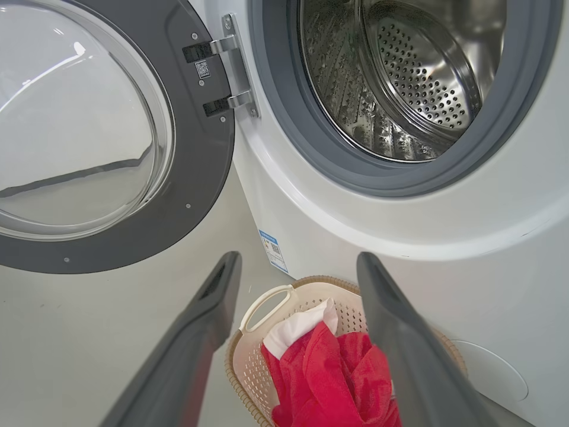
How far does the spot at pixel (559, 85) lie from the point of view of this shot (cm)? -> 20.8 cm
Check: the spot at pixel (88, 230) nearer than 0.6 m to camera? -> yes
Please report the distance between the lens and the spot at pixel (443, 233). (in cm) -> 34.2 cm
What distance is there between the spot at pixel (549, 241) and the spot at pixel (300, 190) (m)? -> 0.346 m
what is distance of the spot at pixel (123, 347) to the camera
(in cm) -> 64.9 cm
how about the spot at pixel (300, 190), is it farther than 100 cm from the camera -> no
